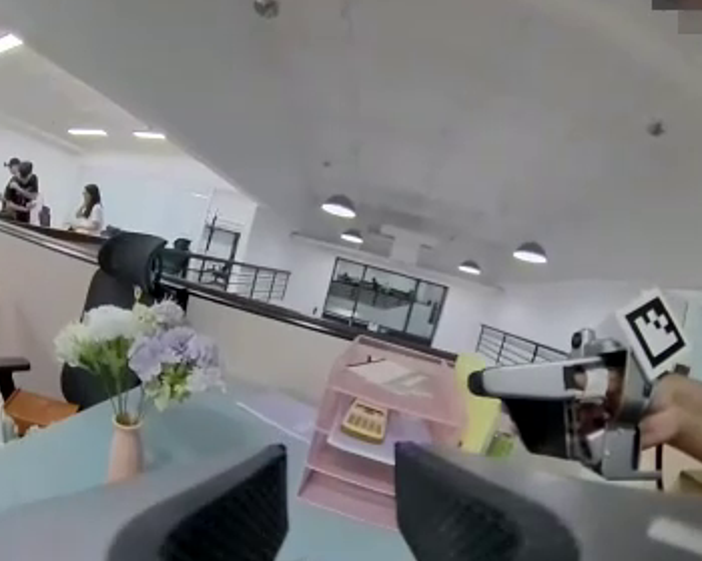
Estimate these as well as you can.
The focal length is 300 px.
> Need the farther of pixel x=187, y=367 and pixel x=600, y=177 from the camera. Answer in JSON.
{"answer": "pixel x=600, y=177"}
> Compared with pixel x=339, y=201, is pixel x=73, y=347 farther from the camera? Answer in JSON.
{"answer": false}
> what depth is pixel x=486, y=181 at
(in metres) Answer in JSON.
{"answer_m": 4.22}
